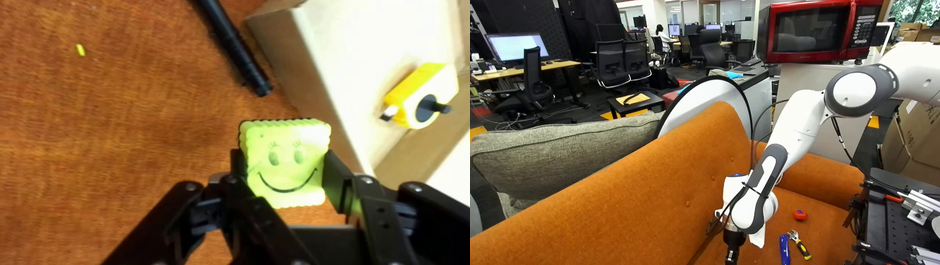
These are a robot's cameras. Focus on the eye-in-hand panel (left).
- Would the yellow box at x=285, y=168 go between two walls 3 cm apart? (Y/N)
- N.
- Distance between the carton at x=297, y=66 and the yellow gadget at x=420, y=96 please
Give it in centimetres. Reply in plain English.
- Estimated: 16.4 cm.
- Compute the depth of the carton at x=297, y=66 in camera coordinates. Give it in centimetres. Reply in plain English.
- 18.6 cm.
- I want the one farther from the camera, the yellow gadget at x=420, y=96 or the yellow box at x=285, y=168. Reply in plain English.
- The yellow gadget sits farther back.
